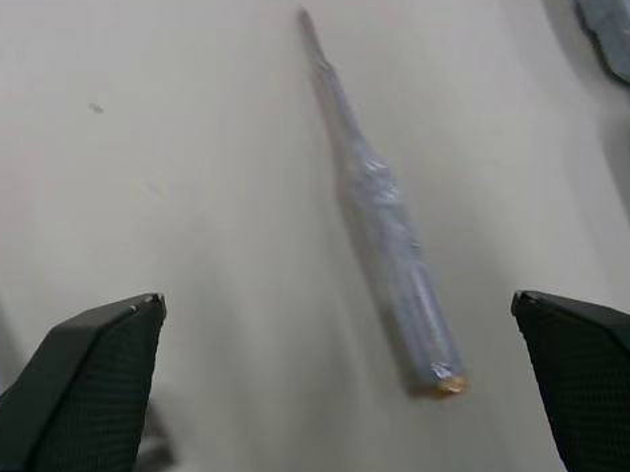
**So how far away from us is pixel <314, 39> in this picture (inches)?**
7.2 inches

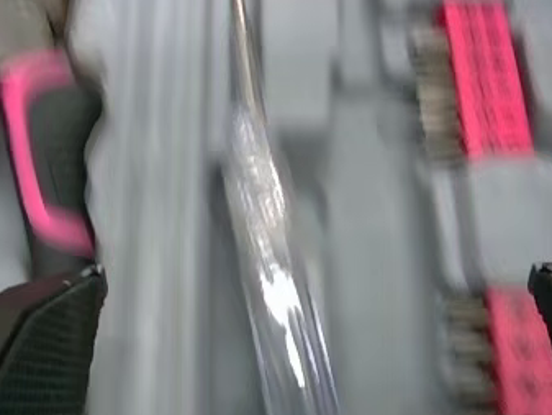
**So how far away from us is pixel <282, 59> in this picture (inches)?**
6.3 inches

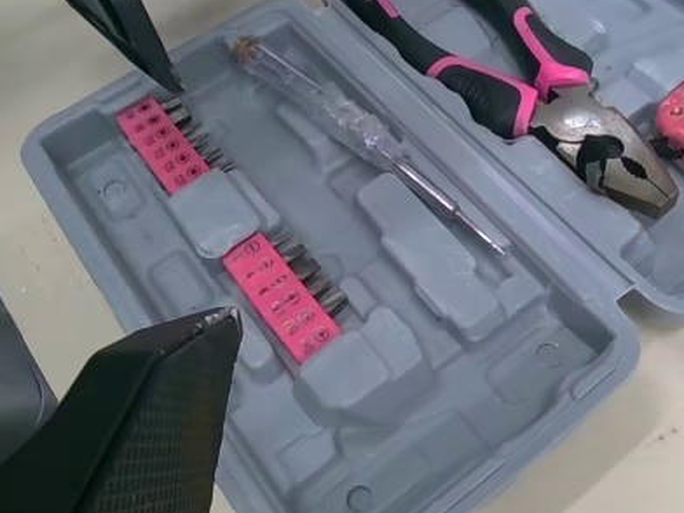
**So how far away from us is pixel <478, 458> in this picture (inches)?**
7.5 inches

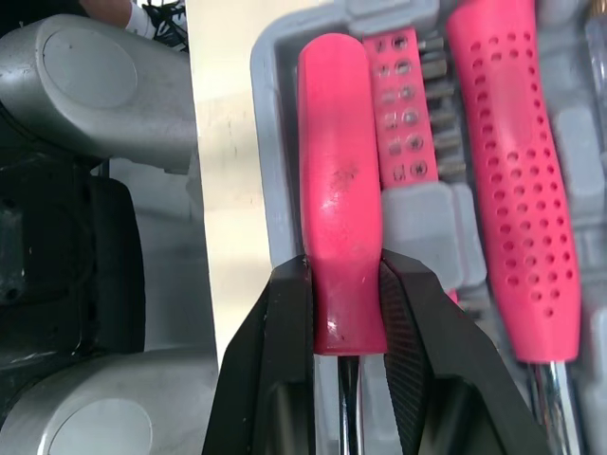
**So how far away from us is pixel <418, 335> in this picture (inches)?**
2.5 inches

